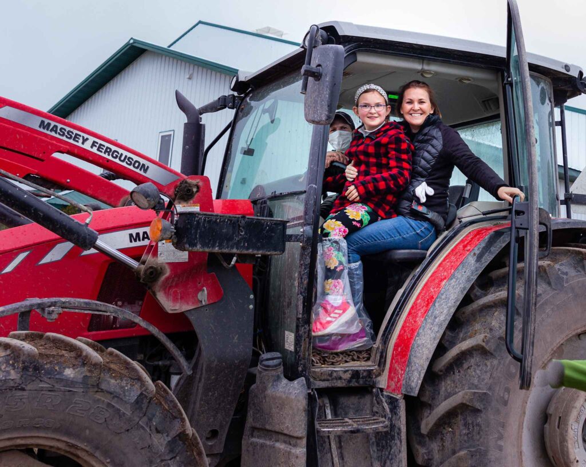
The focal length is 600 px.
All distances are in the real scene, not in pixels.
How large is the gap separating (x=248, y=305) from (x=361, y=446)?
796 millimetres

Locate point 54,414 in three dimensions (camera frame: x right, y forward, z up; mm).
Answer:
(-775, 1957, -589)

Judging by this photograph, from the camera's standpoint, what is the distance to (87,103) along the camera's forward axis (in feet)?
63.2

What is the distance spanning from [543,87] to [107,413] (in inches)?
113

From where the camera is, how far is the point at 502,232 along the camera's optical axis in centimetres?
287

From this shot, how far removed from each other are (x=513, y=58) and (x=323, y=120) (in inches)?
41.1

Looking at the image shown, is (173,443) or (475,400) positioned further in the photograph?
(475,400)

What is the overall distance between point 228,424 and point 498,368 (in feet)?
3.91

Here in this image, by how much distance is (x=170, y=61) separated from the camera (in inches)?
644

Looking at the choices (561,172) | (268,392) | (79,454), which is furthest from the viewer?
(561,172)

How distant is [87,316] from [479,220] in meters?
1.96

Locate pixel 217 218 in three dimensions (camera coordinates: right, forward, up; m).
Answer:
(-0.30, 2.35, 0.06)

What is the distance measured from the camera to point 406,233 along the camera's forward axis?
9.73 feet

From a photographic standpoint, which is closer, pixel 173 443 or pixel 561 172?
pixel 173 443

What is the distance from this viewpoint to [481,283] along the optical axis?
2.92 meters

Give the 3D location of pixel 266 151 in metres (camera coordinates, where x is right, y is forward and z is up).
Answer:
(-0.15, 3.42, 0.47)

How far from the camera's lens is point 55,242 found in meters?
2.52

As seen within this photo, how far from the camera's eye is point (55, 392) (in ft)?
6.46

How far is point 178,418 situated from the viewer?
218cm

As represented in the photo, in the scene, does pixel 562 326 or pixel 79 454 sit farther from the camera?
pixel 562 326

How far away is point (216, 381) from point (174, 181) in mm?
1052

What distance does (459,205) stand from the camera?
4023mm

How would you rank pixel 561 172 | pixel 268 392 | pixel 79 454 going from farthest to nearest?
pixel 561 172, pixel 268 392, pixel 79 454
